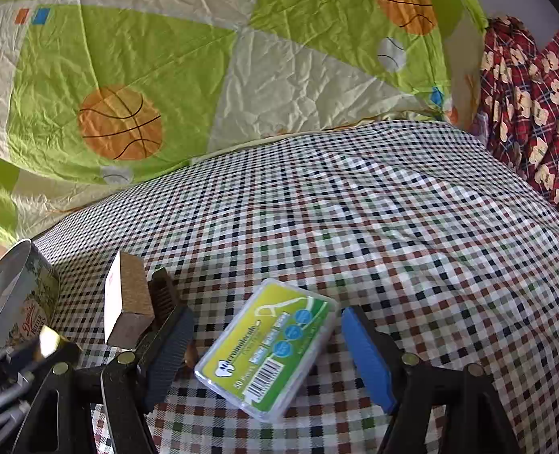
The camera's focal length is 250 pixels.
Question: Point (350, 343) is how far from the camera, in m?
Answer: 0.096 meters.

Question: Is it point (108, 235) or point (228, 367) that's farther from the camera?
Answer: Point (108, 235).

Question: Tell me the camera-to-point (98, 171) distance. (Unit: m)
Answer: 0.374 meters.

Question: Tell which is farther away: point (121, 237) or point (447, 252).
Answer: Point (121, 237).

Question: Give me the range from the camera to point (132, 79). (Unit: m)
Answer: 0.286 meters.

